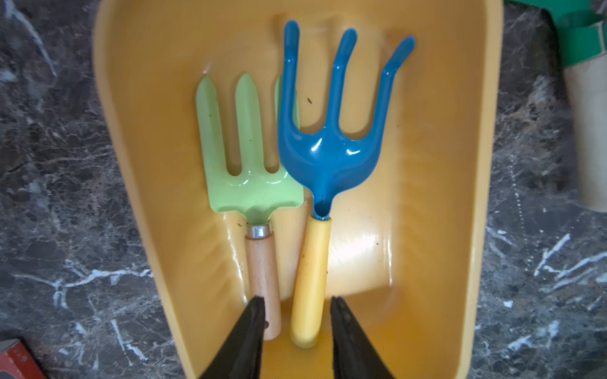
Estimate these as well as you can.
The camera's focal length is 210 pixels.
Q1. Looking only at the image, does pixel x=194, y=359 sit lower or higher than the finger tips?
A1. lower

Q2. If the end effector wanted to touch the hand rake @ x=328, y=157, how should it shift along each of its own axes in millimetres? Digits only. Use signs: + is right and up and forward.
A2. [+22, +41, +75]

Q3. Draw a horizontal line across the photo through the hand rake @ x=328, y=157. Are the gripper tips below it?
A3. yes

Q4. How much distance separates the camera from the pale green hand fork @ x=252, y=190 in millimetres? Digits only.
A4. 160

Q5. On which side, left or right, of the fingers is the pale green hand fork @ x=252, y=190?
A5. left

